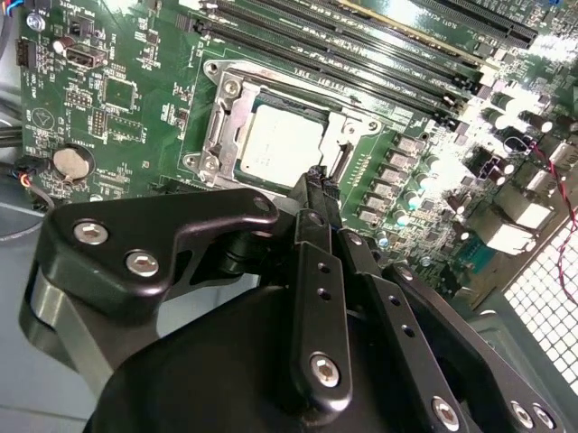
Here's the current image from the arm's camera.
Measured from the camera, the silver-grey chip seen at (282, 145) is 8.0 in away.
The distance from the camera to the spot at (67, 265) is 2.5 in.
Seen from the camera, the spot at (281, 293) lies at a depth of 3.5 in.
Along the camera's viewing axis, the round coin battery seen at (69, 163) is 8.2 in out.
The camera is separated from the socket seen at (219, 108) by 7.6 in.
